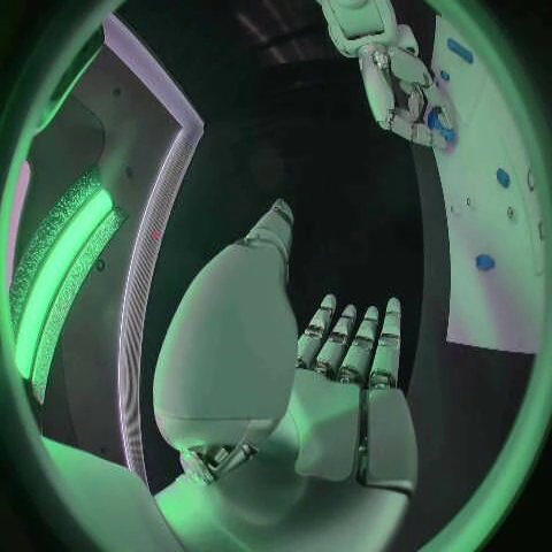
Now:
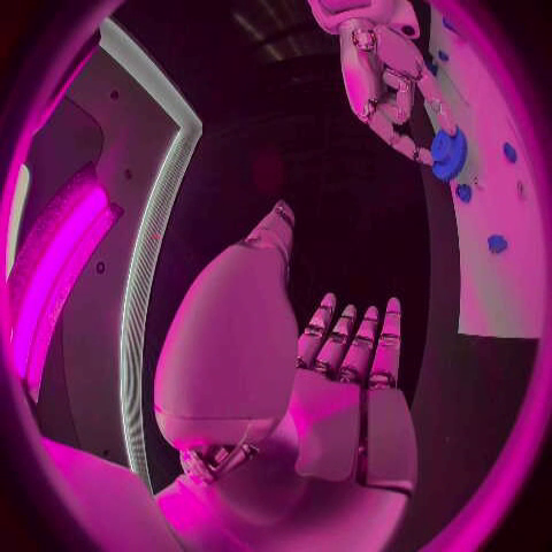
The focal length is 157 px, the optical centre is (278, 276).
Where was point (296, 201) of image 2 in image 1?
[296, 204]
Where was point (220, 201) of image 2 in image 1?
[220, 202]
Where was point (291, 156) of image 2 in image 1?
[292, 160]
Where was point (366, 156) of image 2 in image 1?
[365, 162]
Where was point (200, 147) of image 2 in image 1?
[201, 147]
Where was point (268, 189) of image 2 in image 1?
[268, 191]
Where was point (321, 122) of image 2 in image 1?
[322, 126]
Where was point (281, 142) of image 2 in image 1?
[282, 144]
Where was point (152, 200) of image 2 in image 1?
[152, 199]
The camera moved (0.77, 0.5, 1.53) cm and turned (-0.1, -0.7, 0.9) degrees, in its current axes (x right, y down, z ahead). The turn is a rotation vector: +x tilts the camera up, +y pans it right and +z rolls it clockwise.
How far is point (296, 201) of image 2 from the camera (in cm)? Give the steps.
In image 1: (296, 204)
Lens distortion: too large to triangulate
Depth ≈ 81.4 cm
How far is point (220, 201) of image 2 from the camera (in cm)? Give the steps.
In image 1: (220, 202)
Lens distortion: too large to triangulate
Depth ≈ 104.9 cm
